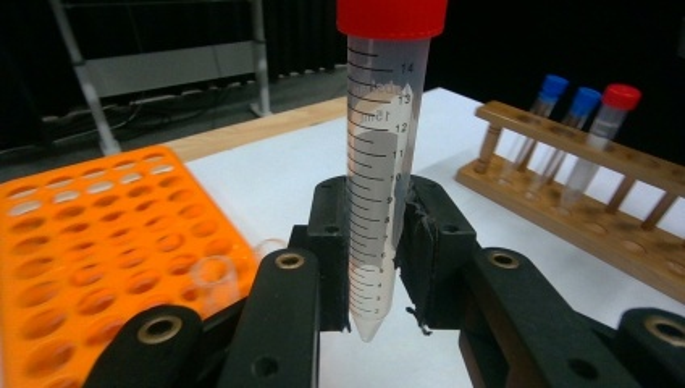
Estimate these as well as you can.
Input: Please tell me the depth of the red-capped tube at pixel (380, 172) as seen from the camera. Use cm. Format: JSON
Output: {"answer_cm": 7.4}
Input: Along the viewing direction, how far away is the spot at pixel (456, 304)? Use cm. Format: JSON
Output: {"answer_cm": 7.8}
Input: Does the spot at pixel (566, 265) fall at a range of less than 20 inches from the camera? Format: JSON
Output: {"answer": true}
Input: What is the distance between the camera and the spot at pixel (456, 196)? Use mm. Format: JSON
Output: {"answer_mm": 362}
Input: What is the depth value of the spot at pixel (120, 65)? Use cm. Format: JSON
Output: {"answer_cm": 140.8}
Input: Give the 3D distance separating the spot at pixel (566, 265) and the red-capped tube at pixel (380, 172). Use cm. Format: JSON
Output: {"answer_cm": 28.9}
